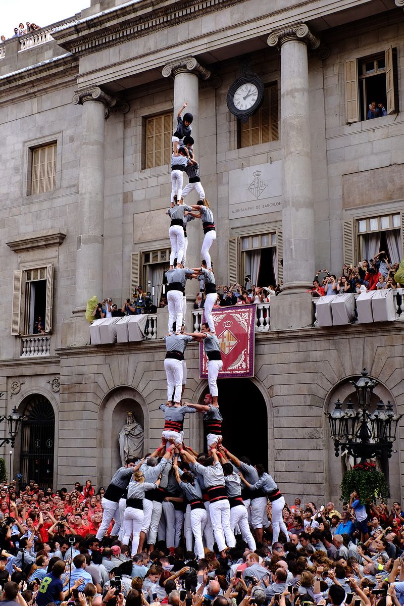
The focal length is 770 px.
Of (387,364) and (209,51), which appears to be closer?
(387,364)

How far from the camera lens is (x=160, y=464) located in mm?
17875

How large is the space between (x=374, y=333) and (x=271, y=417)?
4.53 meters

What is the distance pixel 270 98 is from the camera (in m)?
30.5

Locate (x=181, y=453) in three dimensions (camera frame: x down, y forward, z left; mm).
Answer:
(3675, 18672, 511)

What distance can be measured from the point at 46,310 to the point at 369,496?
19.8 m

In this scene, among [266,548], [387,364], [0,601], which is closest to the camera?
[0,601]

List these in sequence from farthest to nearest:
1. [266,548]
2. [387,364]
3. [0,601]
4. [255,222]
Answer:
[255,222], [387,364], [266,548], [0,601]

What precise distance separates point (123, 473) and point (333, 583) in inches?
311

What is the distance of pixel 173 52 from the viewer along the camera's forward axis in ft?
101

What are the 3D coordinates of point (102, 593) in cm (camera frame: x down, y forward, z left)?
(454, 1197, 155)

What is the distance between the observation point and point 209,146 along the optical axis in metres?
31.2

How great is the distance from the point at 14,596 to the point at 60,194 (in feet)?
89.3

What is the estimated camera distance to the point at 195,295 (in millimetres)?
29250

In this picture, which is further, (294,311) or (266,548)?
(294,311)

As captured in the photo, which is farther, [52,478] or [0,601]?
[52,478]

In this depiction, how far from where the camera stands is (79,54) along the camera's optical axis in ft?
110

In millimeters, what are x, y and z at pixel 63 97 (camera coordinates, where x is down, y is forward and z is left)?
(-9615, 35875, 6493)

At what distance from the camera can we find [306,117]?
27453 millimetres

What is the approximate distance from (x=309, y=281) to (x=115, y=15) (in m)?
14.3

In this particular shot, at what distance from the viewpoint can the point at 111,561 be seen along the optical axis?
1412 centimetres

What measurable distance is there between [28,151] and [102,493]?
1809 cm

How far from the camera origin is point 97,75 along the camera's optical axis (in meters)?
32.8
